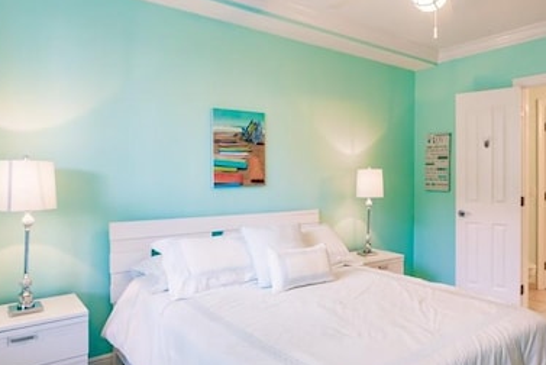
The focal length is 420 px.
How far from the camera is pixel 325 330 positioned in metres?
1.85

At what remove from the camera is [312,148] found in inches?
151

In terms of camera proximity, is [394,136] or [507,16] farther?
[394,136]

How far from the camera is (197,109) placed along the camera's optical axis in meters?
3.27

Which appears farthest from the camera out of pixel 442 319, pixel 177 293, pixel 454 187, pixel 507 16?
pixel 454 187

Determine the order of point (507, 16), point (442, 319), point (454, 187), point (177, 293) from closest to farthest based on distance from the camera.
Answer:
point (442, 319)
point (177, 293)
point (507, 16)
point (454, 187)

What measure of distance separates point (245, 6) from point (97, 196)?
65.6 inches

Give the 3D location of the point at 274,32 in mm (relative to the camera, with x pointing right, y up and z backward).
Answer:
(36, 1254, -3551)

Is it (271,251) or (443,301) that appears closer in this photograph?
(443,301)

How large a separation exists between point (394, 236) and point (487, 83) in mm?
1861

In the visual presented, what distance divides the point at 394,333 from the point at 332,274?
3.28 ft

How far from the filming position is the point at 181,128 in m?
3.22

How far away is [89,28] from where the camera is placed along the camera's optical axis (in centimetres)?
291

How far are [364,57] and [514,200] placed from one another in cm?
202

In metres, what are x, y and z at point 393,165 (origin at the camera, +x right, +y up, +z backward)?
(1.33, 0.18, -4.42)

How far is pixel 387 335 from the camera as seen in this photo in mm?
1744

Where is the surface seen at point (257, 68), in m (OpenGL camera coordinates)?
(-0.10, 0.93, -3.51)

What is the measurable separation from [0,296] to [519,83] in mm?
4177

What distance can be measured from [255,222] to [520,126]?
8.20 ft

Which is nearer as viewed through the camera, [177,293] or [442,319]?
[442,319]

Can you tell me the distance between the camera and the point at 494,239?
144 inches

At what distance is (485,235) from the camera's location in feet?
12.3

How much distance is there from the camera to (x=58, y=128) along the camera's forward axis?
2828 mm
